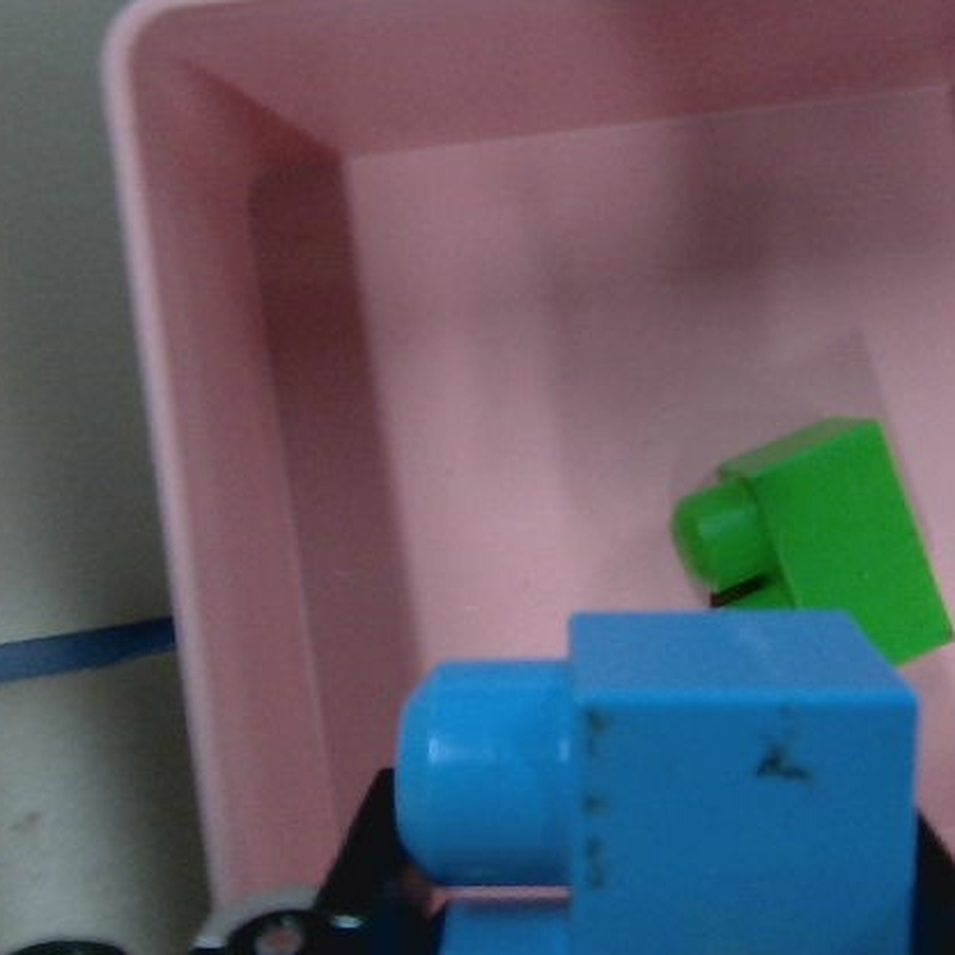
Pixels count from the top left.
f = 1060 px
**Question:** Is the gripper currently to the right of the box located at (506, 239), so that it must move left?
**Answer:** Yep

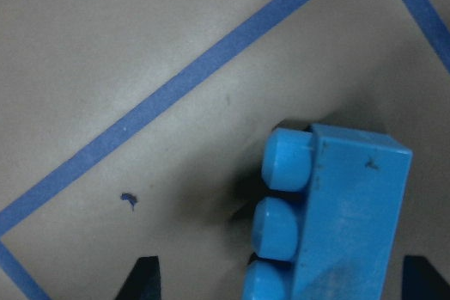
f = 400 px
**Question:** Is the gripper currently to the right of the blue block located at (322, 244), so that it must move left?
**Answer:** Nope

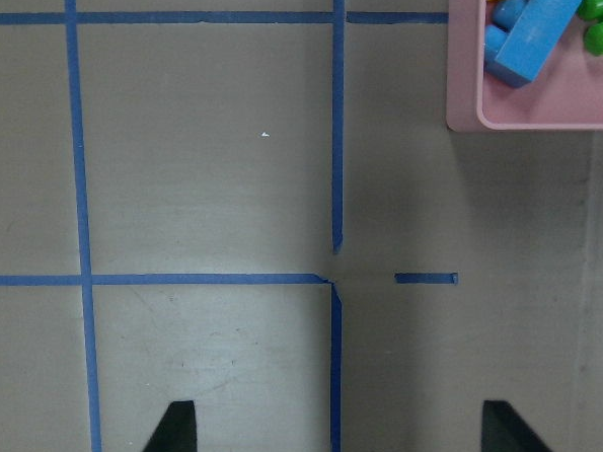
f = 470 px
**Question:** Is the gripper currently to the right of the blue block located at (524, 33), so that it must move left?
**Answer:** Nope

